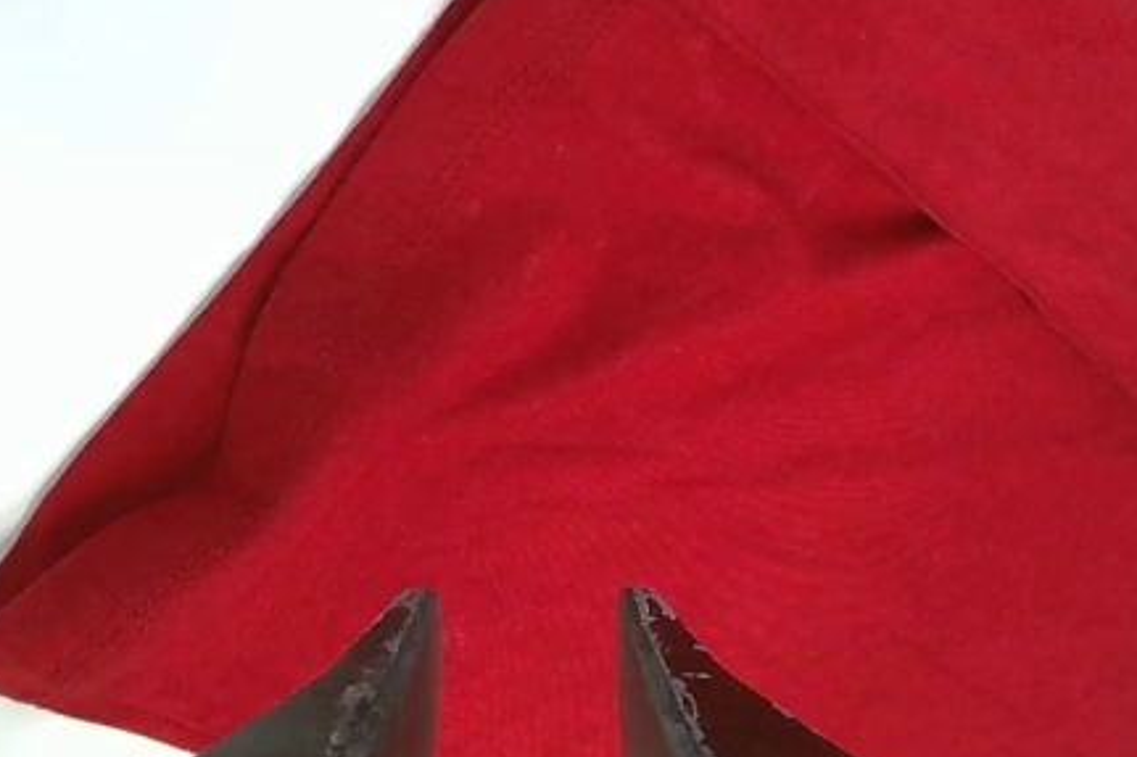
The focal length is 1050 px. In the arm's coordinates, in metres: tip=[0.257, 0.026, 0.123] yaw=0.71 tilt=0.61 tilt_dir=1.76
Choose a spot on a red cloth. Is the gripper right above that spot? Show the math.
Red cloth: at (848, 246)
Where the gripper would land: (365, 443)
Gap right in the picture: about 0.133 m
Gap up in the picture: about 0.038 m
Picture right, in the arm's axes = (cos(yaw), sin(yaw)) = (cos(0.71), sin(0.71)) = (0.758, 0.652)
Picture up, in the arm's axes = (-sin(yaw), cos(yaw)) = (-0.652, 0.758)
Move = gap right * picture right + gap up * picture up = 0.133 * (0.758, 0.652) + 0.038 * (-0.652, 0.758) = (0.076, 0.116) m
New position = tip + move = (0.257, 0.026) + (0.076, 0.116) = (0.333, 0.142) m
Distance to move = sqrt(0.076^2 + 0.116^2) = 0.139 m
Lined up (within 0.02 m)? 0.139 >= 0.02, so no
